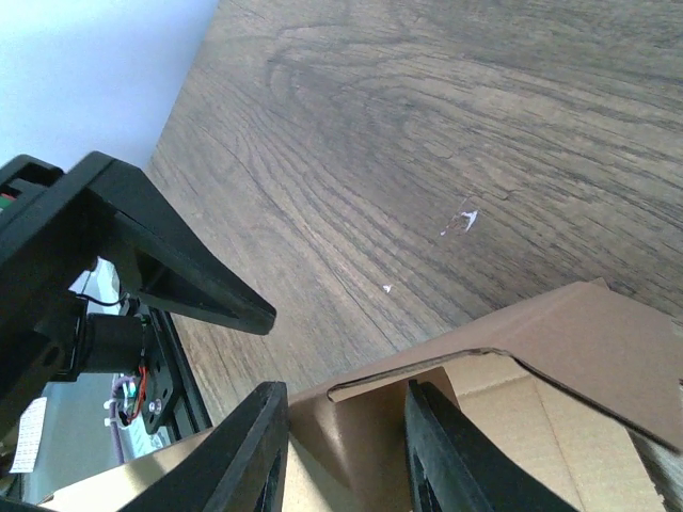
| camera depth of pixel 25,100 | 54 cm |
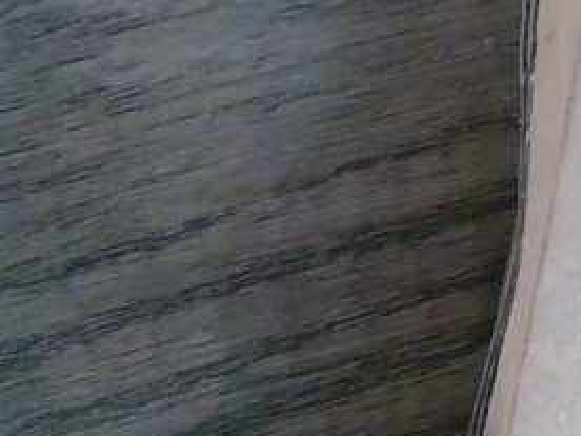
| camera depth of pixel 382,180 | 11 cm |
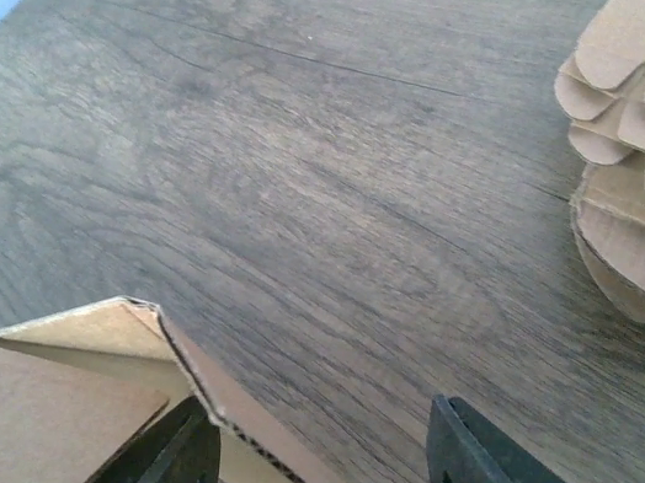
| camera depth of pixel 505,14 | 28 cm |
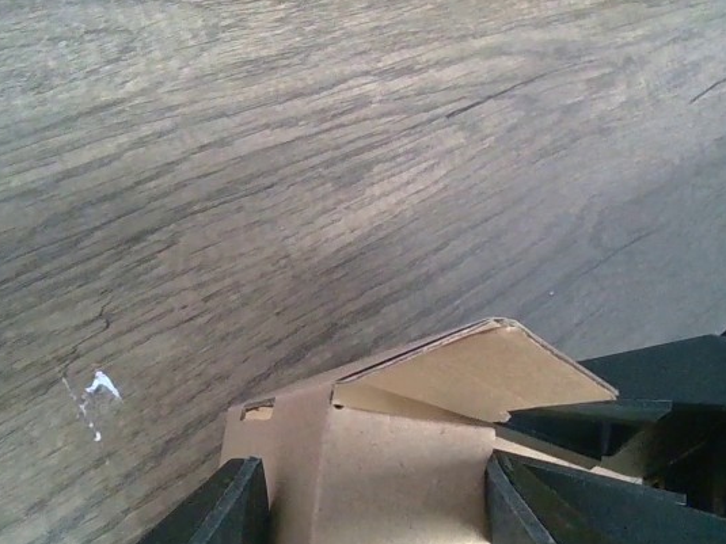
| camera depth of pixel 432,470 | 9 cm |
